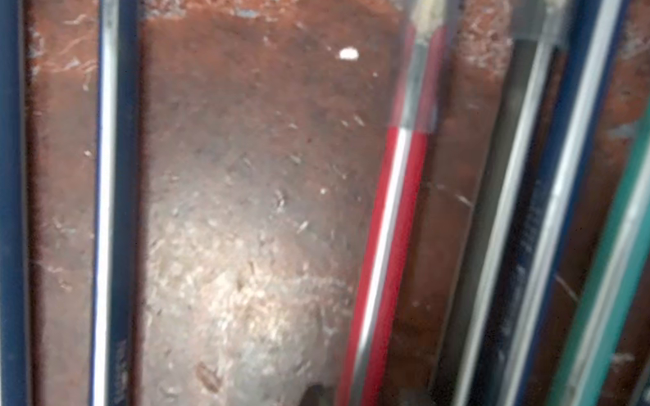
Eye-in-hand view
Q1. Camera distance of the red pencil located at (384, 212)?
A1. Looks like 9.6 cm.

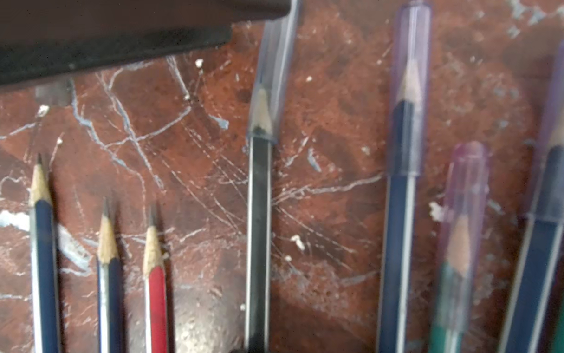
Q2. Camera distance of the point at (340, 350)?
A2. Looks like 9.5 cm.

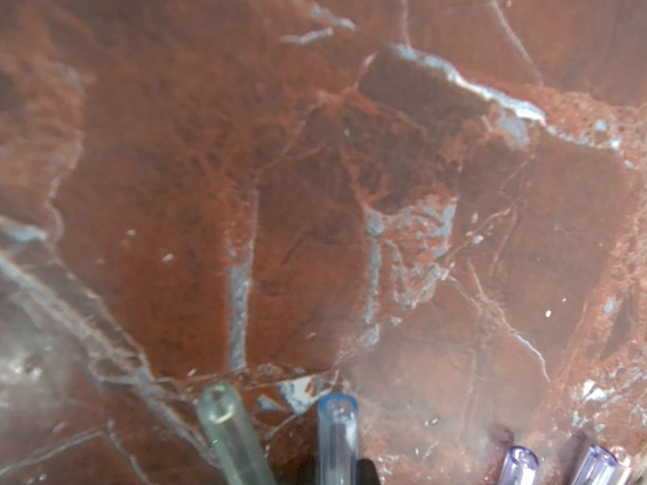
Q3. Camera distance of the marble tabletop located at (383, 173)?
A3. Looks like 7.9 cm.

